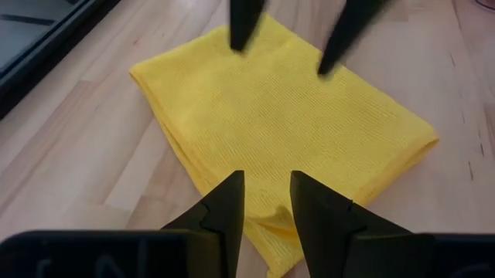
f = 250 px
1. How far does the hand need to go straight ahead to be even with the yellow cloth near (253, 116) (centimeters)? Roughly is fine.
9 cm
